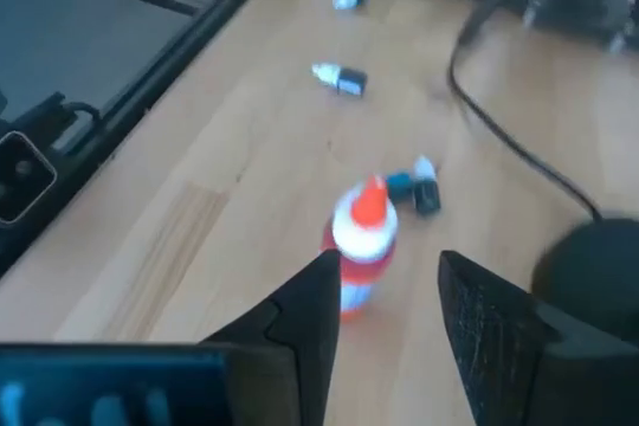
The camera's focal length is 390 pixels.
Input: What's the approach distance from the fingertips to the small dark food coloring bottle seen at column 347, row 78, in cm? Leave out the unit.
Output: 25.9
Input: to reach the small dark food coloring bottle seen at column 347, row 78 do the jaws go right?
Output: no
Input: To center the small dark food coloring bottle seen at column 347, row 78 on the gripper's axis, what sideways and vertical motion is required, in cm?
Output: left 1.8, up 4.6
